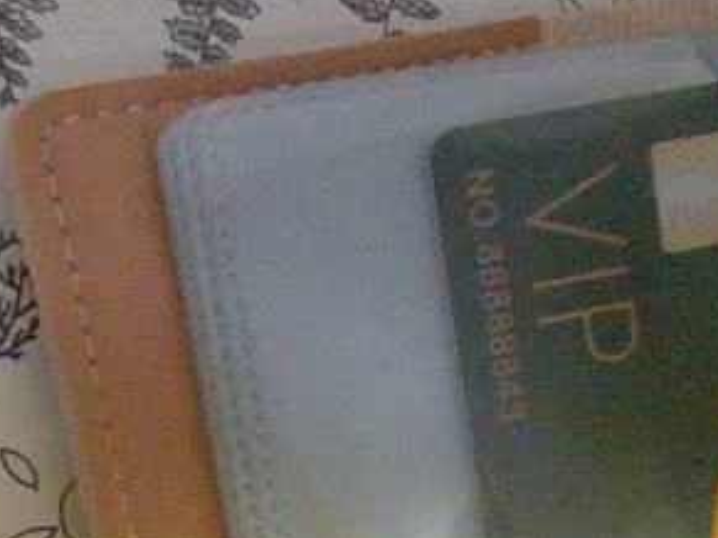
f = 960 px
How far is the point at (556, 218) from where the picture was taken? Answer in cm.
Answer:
10
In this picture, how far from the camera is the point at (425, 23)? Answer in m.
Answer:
0.11
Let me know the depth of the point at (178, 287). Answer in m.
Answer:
0.09
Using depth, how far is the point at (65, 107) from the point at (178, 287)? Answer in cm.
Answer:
2
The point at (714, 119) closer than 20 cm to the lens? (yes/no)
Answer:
Yes.
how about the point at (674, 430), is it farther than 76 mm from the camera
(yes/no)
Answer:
Yes.
